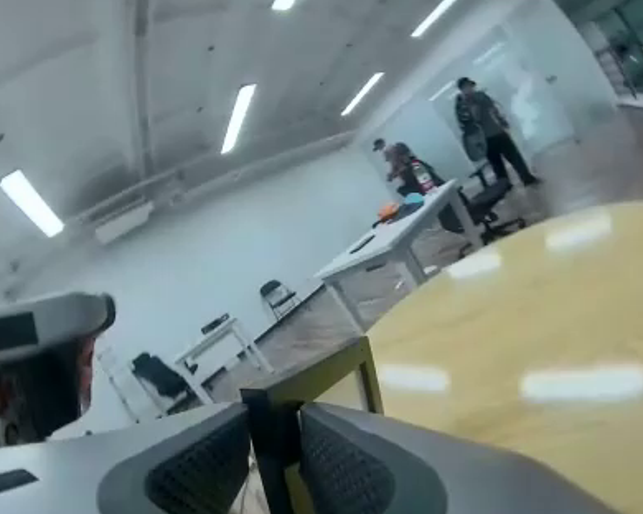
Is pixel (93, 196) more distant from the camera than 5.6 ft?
Yep
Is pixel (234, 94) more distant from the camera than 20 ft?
Nope
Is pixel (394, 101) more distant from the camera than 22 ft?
Nope
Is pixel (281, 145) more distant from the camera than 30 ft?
Nope
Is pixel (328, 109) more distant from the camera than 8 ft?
Yep
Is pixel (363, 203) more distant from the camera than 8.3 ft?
Yep
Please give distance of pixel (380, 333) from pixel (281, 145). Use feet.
Pixel (380, 333) and pixel (281, 145) are 18.1 ft apart.
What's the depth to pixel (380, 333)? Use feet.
From where the picture was taken, pixel (380, 333) is about 1.6 ft away.
